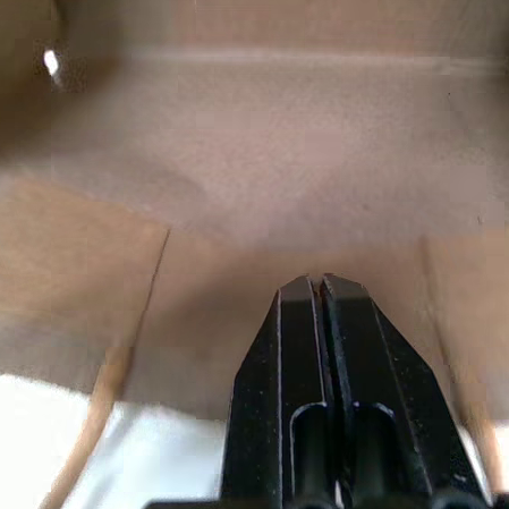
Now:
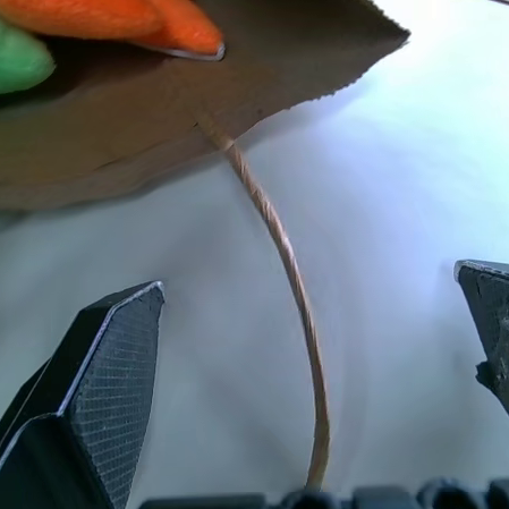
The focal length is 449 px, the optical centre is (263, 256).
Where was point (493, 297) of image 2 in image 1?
on the gripper
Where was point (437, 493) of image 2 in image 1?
on the gripper
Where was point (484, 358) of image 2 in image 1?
out of view
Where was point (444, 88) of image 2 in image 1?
out of view
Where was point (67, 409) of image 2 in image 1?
on the gripper
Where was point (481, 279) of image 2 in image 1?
on the gripper
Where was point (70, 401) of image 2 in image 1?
on the gripper
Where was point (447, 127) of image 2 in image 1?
out of view
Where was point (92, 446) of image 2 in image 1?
on the gripper
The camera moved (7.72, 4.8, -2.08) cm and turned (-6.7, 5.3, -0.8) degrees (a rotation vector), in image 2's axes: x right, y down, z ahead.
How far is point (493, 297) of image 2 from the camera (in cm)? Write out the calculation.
Match in image 1: it moves with the camera, so can't triangulate
Depth ≈ 8.6 cm
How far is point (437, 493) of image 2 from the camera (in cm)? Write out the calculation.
Match in image 1: it moves with the camera, so can't triangulate
Depth ≈ 5.7 cm
